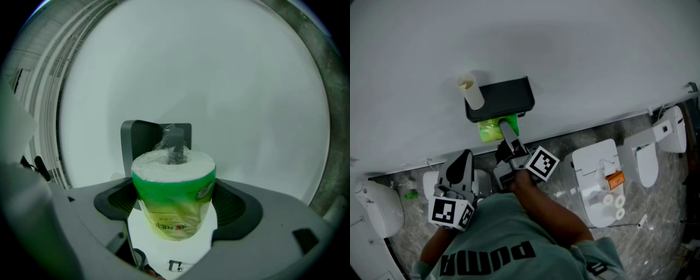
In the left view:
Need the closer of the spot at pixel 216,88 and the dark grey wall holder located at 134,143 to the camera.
The dark grey wall holder located at 134,143.
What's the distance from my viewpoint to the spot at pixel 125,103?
21.4 cm.
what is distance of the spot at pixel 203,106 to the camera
17.0 cm.
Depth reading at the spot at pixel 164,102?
18.8 cm.
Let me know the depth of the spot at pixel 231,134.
16.2 cm.
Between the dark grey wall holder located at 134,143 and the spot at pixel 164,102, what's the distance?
12.5 cm.
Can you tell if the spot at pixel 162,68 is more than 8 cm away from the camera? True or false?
True.
